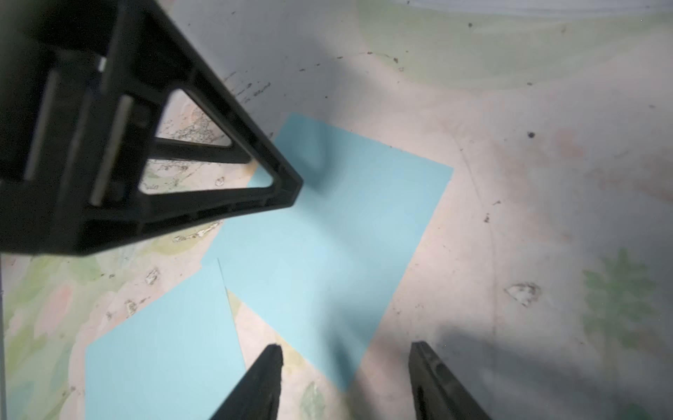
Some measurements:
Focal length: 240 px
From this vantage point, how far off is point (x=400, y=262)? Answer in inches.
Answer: 4.8 inches.
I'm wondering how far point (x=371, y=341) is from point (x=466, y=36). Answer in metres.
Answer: 0.178 metres.
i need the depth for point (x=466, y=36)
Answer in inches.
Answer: 5.8 inches.
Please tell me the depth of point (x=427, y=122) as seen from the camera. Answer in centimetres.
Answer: 13.9 centimetres.
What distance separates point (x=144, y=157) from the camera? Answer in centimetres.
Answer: 7.0 centimetres.
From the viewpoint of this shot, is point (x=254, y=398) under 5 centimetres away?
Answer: No.
